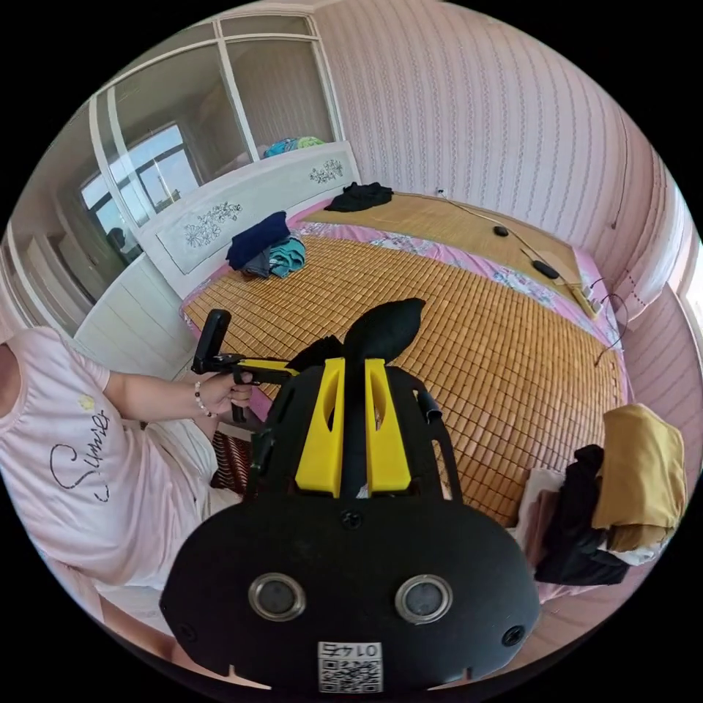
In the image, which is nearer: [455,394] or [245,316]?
[455,394]

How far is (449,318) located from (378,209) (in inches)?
49.30

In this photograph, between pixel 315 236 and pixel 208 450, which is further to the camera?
pixel 315 236

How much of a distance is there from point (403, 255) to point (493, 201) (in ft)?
4.372

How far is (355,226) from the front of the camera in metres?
1.214

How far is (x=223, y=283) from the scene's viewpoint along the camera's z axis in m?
1.090

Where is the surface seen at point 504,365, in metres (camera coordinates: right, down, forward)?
(0.484, 0.015, 0.550)

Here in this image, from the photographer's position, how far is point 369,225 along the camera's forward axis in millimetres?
1202

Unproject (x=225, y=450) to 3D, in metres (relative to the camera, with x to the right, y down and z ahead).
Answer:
(-0.420, 0.295, 0.565)

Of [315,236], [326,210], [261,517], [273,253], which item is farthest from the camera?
[326,210]

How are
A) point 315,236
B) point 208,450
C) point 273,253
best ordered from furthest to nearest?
point 315,236, point 273,253, point 208,450

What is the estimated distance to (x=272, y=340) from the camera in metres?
0.740

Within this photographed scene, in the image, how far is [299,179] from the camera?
1.300 m

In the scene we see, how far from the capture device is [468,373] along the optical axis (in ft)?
1.843

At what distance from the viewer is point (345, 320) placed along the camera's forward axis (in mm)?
743

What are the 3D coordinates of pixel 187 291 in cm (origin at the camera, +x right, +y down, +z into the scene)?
(-118.2, -49.3, 114.0)

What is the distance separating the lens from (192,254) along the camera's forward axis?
1.042m

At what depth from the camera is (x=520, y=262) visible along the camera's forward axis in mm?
827

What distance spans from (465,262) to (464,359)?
1.913 ft

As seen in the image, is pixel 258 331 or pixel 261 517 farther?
pixel 258 331

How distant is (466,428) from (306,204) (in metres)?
1.997

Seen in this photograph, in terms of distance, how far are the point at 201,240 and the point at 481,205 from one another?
227.4 cm

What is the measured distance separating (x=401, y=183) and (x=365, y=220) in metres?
0.943
